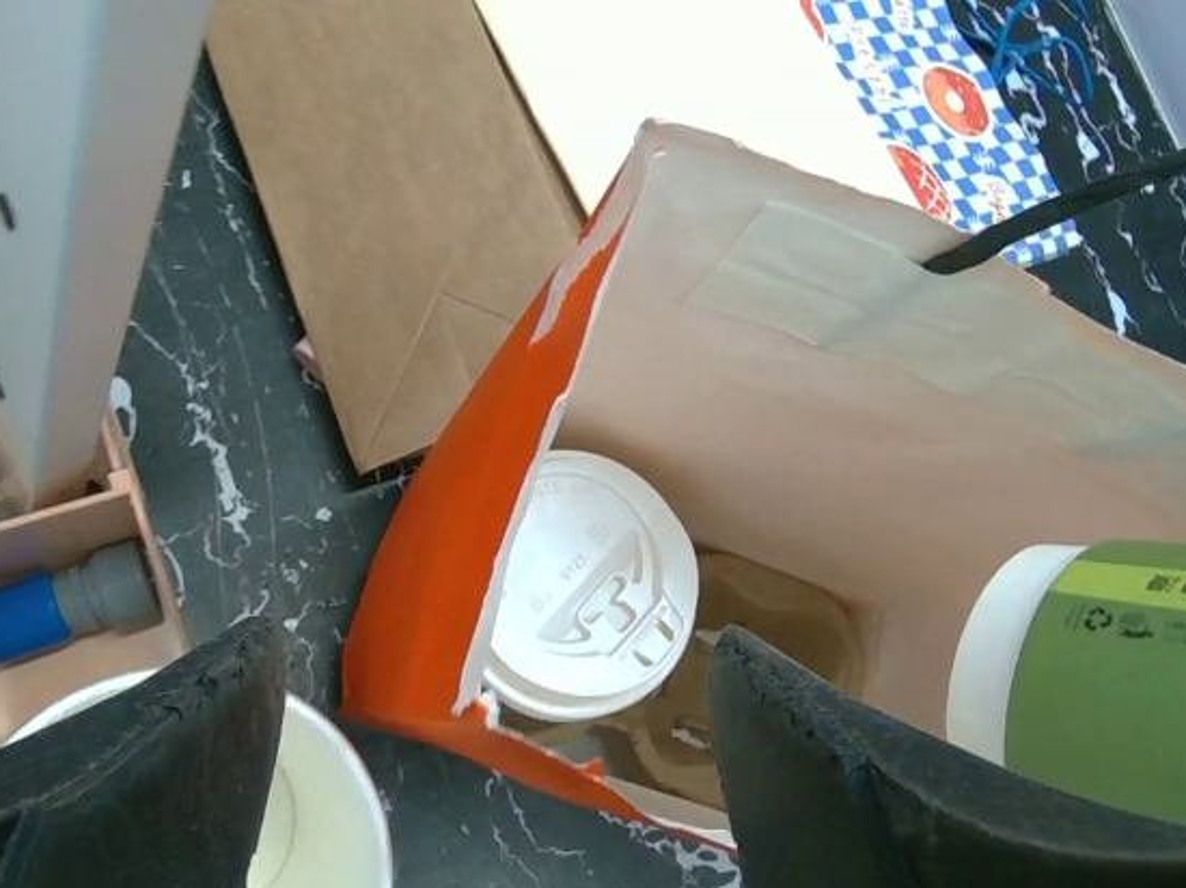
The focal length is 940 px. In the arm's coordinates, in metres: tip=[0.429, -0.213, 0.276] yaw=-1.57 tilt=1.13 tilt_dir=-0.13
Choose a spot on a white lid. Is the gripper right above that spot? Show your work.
White lid: pixel (596, 591)
Spot straight below the gripper: (332, 705)
Gap right in the image ≈ 0.072 m
Gap up in the image ≈ 0.033 m
Image right, in the arm's axes = (cos(yaw), sin(yaw)) = (cos(-1.57), sin(-1.57)) = (0.001, -1.000)
Image up, in the arm's axes = (-sin(yaw), cos(yaw)) = (1.000, 0.001)
Move = gap right × image right + gap up × image up = 0.072 × (0.001, -1.000) + 0.033 × (1.000, 0.001) = (0.033, -0.072) m
New position = tip + move = (0.429, -0.213) + (0.033, -0.072) = (0.462, -0.285) m
Length of the move = √(0.033² + (-0.072)²) = 0.079 m
Lined up (within 0.02 m)? 0.079 ≥ 0.02, so no
